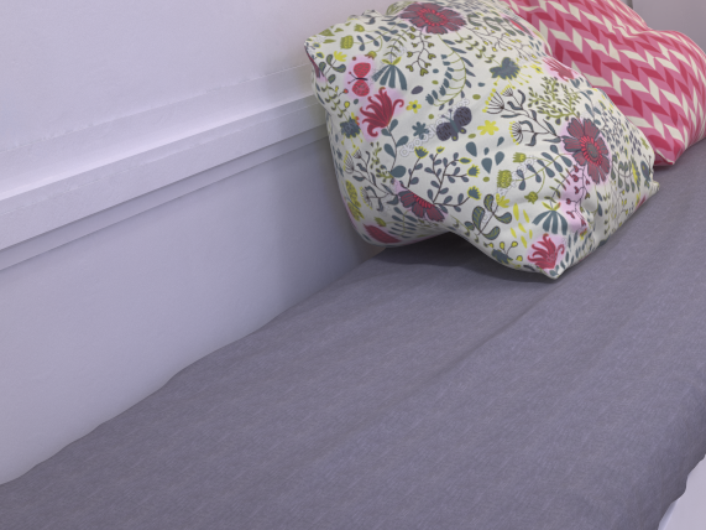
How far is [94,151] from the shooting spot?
1456 mm

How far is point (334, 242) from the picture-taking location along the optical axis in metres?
1.97

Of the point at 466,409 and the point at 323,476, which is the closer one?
the point at 323,476

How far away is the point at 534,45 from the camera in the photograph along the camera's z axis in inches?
73.6

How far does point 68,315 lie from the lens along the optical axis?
1.43m

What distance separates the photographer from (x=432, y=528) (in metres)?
1.02

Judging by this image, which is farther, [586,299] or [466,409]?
[586,299]

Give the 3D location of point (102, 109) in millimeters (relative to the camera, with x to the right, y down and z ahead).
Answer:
(-329, -205, 1475)

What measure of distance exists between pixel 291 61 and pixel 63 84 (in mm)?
517

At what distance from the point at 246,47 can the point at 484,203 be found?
453 millimetres

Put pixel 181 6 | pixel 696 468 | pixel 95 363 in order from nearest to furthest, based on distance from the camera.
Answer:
1. pixel 696 468
2. pixel 95 363
3. pixel 181 6

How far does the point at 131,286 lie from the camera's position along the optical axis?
1.53m

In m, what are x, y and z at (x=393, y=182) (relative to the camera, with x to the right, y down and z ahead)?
(0.06, -0.13, 1.71)

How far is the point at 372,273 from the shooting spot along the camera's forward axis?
184cm

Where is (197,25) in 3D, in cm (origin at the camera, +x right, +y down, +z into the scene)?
(-23, -35, 164)

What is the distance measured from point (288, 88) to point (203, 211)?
0.98 feet

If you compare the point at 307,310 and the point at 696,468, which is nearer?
the point at 696,468

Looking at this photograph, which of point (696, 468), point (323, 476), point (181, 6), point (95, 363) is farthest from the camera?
point (181, 6)

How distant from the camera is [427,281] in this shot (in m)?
1.72

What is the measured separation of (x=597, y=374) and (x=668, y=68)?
46.5 inches

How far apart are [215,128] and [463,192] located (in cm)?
38

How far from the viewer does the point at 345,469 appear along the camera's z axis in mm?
1158

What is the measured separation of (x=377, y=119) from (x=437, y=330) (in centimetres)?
38
